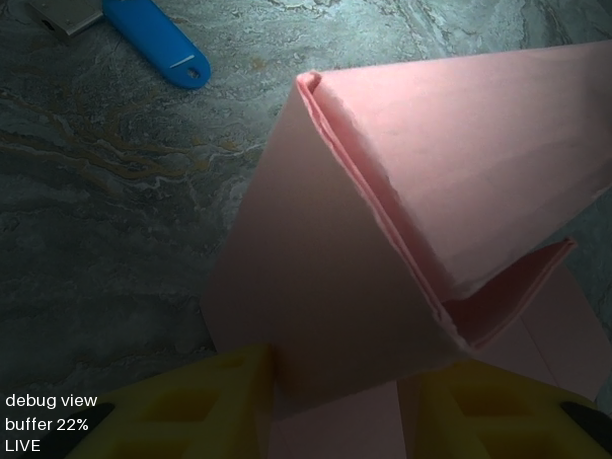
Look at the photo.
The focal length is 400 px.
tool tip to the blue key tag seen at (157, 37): 143 millimetres
